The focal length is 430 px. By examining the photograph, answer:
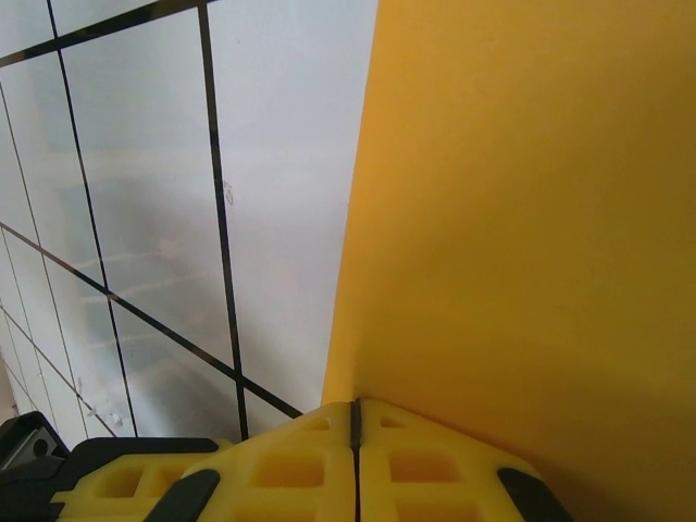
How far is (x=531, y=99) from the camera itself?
5.6 centimetres

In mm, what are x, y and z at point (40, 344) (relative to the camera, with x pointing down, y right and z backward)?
(61, -237, -329)

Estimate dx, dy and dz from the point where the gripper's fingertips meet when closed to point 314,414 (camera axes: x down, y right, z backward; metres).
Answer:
(-0.006, -0.008, 0.011)

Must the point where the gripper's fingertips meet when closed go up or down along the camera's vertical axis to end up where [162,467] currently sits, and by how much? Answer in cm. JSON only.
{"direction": "down", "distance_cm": 2.1}

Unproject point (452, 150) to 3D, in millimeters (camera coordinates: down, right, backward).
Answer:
(-17, 16, -64)

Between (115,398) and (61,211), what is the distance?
0.10 metres

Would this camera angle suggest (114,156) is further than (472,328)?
Yes

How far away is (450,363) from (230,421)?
93 millimetres

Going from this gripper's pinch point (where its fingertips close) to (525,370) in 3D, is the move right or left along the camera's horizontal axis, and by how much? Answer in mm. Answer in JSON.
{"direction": "right", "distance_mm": 25}

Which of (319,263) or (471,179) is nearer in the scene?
(471,179)

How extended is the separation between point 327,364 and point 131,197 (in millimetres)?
98

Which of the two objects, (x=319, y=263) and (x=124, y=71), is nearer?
(x=319, y=263)

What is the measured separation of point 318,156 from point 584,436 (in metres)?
0.07

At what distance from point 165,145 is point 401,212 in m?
0.08

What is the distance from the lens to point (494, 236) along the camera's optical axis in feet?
0.21

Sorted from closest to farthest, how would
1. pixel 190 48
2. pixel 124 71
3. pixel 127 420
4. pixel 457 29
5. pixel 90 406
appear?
pixel 457 29 < pixel 190 48 < pixel 124 71 < pixel 127 420 < pixel 90 406

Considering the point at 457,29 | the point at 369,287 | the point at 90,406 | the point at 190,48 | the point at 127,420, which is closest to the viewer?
the point at 457,29

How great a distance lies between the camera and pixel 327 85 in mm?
78

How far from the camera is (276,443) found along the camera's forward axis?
72 millimetres

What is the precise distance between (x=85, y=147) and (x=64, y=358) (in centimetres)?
18.4

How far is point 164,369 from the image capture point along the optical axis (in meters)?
0.17

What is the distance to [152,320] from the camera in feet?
0.53

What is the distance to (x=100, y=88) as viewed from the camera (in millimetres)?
143

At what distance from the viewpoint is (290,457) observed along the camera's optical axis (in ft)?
0.23

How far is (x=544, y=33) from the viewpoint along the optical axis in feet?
0.17

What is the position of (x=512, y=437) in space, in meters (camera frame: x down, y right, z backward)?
(0.028, 0.027, -0.070)

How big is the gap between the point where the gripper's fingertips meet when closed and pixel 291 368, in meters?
0.02
